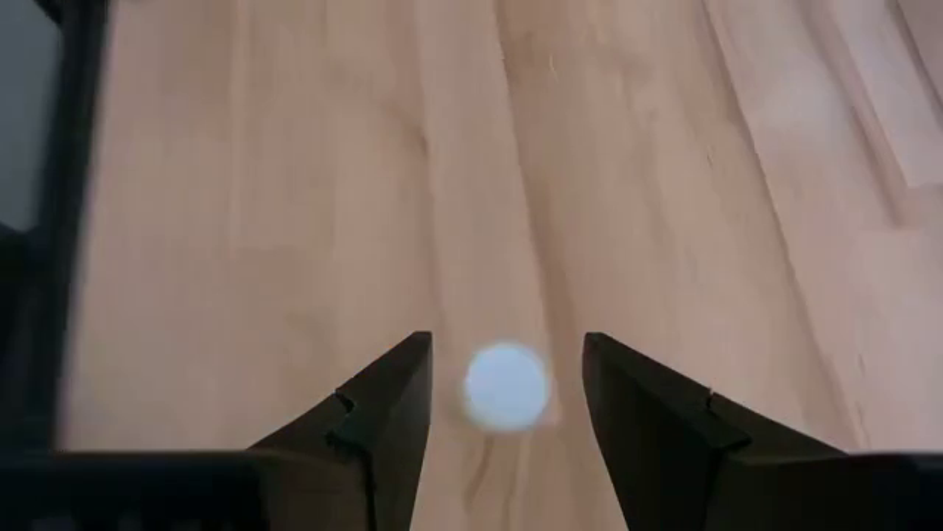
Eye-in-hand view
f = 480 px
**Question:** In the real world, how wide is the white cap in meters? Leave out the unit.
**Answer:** 0.028

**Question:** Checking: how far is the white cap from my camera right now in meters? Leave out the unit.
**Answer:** 0.149

